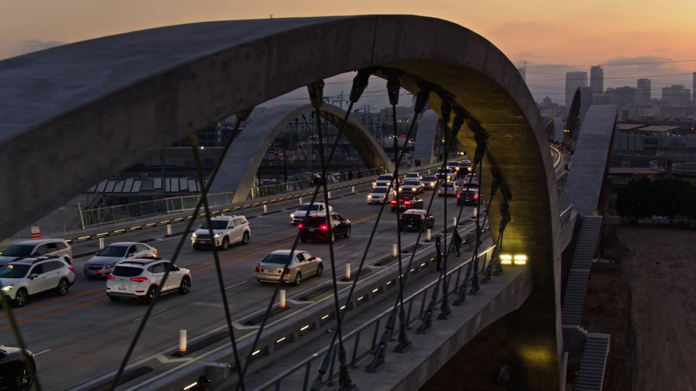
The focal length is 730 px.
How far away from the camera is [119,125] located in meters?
5.07

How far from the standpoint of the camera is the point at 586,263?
3788 centimetres

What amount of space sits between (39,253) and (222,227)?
7814 millimetres

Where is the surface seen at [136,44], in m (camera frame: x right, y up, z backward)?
(-1.86, 1.33, -6.43)

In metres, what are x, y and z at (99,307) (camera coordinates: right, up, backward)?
(-6.78, -3.05, -19.94)

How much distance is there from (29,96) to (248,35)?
227 cm

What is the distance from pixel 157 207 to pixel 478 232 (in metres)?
24.1

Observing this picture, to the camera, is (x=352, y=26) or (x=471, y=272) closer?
(x=352, y=26)

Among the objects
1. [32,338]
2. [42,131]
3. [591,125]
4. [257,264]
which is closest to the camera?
[42,131]

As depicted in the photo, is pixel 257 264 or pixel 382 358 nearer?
pixel 382 358

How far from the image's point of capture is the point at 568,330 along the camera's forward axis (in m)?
28.7

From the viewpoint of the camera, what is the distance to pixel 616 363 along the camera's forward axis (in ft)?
111

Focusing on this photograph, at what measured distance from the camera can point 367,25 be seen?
856 cm

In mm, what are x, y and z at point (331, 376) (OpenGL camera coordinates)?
(-244, -2669, -10766)

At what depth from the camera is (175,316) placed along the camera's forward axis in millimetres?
18719

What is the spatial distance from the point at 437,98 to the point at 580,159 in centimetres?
3900

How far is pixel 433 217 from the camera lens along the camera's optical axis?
37875 millimetres

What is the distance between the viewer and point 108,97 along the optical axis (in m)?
4.92

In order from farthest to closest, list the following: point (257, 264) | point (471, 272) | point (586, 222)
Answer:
point (586, 222) → point (257, 264) → point (471, 272)

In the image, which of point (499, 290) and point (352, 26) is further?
point (499, 290)

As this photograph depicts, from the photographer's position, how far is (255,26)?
722cm

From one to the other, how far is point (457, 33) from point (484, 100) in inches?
146

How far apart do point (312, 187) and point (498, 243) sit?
1447 inches
